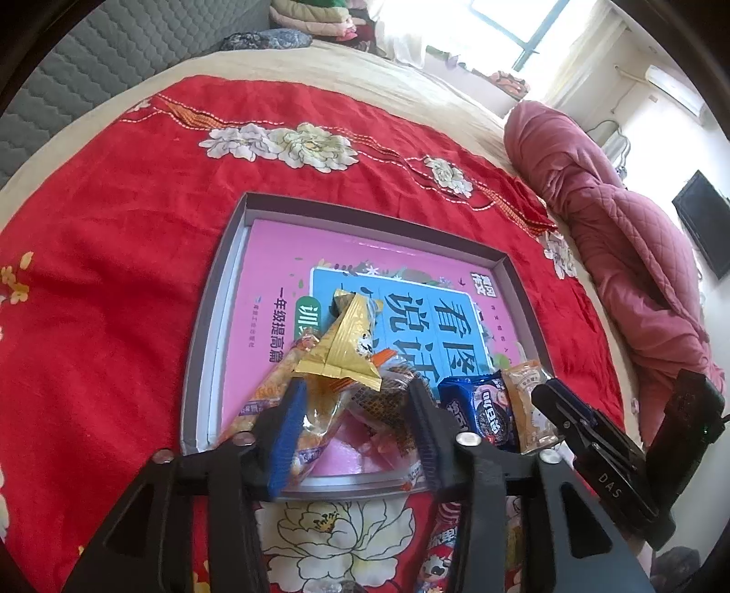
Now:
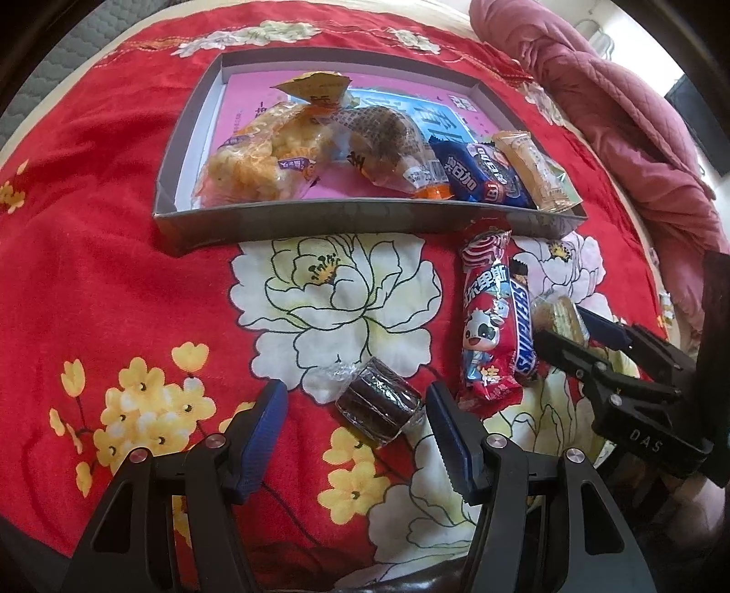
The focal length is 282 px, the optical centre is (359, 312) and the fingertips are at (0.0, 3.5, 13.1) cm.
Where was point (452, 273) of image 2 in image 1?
[426, 517]
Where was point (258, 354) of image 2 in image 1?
[270, 569]
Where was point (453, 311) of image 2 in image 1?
[418, 547]
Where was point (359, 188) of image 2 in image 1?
[365, 441]
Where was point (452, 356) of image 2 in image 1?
[410, 577]
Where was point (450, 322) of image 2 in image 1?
[414, 554]
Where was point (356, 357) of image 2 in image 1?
[341, 574]
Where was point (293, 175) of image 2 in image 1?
[308, 461]
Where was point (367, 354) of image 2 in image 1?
[349, 574]
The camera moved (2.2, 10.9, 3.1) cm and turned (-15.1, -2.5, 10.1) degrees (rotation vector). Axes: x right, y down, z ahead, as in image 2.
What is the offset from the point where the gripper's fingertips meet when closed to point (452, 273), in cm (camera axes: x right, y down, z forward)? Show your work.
In image 1: (426, 517)
Lens distortion: too large to triangulate
Estimated depth ≈ 15.3 cm
Right of the camera ≈ 5.3 cm
Down from the camera ≈ -2.3 cm
Offset = (right, down, depth) − fingertips = (5.3, -2.3, 15.3) − (0.0, 3.5, 13.1) = (5.3, -5.8, 2.2) cm
Between the fingers? no
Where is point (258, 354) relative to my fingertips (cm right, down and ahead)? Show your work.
In image 1: (270, 569)
Lens distortion: too large to triangulate
Estimated depth ≈ 11.7 cm
Right of the camera ≈ -4.4 cm
Down from the camera ≈ 1.8 cm
Offset = (right, down, depth) − fingertips = (-4.4, 1.8, 11.7) − (0.0, 3.5, 13.1) = (-4.4, -1.7, -1.4) cm
Between the fingers? no
